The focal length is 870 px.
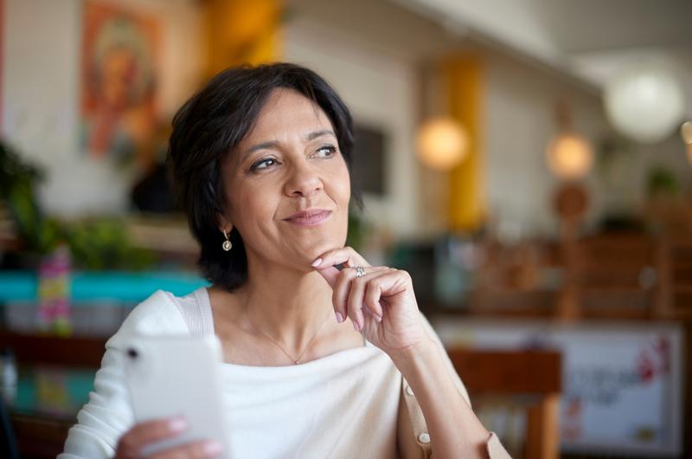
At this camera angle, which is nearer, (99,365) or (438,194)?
(99,365)

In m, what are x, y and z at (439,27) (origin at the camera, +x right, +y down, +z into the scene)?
(1.09, -2.34, 10.04)

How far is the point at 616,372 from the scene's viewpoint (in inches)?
191

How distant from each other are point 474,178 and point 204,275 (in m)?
10.3

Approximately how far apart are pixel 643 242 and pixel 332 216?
4.35 meters

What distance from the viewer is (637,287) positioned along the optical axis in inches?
210

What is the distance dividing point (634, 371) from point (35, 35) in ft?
16.1

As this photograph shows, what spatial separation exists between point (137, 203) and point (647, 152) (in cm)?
1171

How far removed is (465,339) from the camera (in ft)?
17.7

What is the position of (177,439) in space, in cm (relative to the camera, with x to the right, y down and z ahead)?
(-19, 24, 99)

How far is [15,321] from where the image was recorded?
15.3 feet

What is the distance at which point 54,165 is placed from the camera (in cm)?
682

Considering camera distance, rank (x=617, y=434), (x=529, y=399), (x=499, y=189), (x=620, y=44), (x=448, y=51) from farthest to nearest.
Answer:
1. (x=499, y=189)
2. (x=448, y=51)
3. (x=620, y=44)
4. (x=617, y=434)
5. (x=529, y=399)

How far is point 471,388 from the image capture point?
2.17 metres

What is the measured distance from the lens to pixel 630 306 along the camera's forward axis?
530cm

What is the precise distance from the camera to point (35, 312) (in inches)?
188

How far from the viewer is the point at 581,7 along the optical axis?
30.2 feet

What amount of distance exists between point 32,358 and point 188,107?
4.20 ft

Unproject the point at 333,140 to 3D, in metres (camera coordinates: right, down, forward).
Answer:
(-0.02, -0.16, 1.59)

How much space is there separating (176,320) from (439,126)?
27.2ft

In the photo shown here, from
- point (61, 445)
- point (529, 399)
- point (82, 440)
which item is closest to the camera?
point (82, 440)

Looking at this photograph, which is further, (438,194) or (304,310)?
(438,194)

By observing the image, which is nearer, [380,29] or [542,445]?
[542,445]
